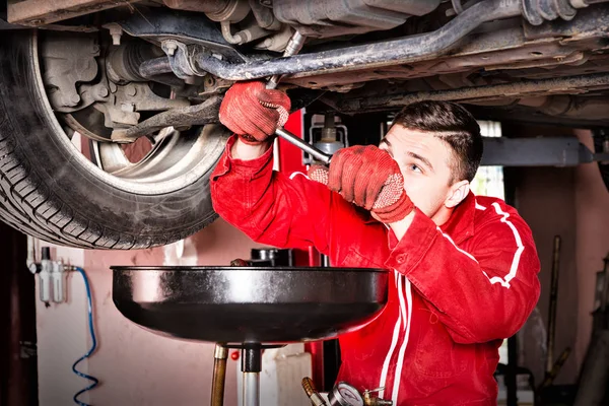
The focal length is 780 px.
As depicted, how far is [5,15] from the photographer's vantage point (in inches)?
58.6

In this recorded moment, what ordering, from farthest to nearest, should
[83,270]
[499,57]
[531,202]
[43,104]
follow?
1. [531,202]
2. [83,270]
3. [43,104]
4. [499,57]

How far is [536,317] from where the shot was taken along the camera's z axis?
4094 mm

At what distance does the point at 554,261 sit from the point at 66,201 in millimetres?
2963

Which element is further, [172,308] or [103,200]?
[103,200]

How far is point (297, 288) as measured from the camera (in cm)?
115

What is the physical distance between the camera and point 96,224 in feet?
5.70

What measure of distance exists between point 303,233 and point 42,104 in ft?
2.06

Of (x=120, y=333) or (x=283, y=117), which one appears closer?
(x=283, y=117)

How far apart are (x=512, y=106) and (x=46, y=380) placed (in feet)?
7.39

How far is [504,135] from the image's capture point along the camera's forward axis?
4.13 metres

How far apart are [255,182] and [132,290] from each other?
45 cm

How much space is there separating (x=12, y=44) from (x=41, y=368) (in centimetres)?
213

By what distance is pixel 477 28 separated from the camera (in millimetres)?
1347

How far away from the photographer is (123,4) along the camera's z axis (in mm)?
1360

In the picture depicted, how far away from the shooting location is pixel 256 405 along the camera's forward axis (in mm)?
1335

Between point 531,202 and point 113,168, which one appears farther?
point 531,202

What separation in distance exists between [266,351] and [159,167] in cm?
109

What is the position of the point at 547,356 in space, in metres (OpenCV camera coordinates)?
(1.25, 0.79, 4.02)

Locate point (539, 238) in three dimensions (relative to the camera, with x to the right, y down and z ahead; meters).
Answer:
(1.24, 0.19, 4.13)

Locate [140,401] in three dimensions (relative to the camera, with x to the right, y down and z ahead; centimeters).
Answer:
(-65, 79, 312)

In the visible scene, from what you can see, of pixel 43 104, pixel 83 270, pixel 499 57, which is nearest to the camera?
pixel 499 57

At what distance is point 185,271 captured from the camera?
114 centimetres
